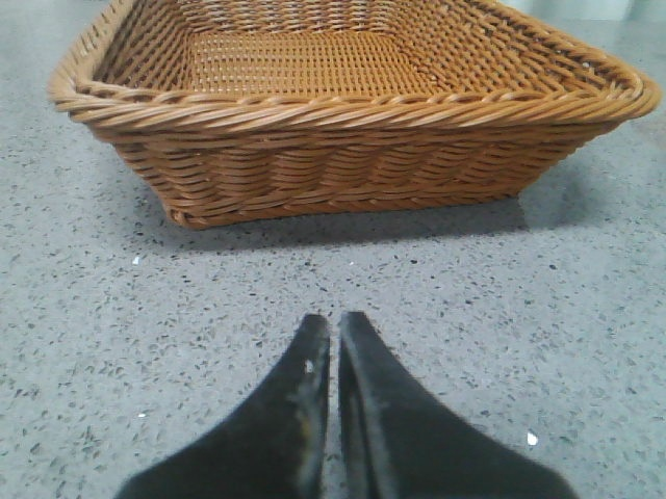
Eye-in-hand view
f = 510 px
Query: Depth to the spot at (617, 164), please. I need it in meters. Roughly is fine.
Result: 0.30
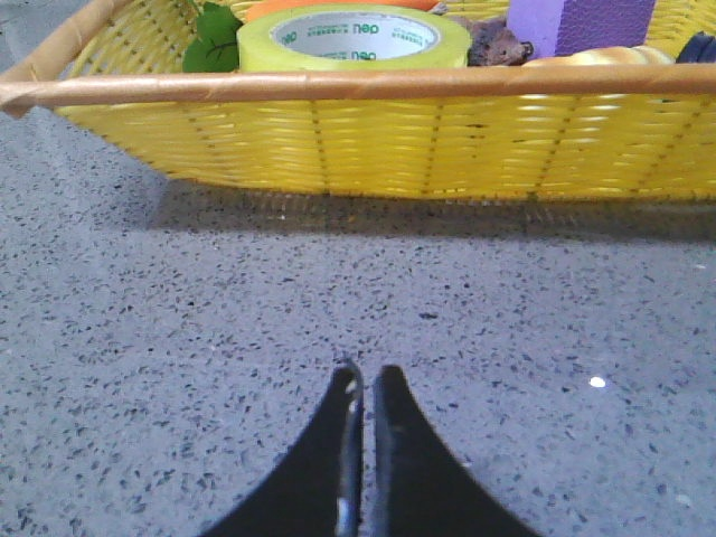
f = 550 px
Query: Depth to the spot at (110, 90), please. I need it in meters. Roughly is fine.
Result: 0.19
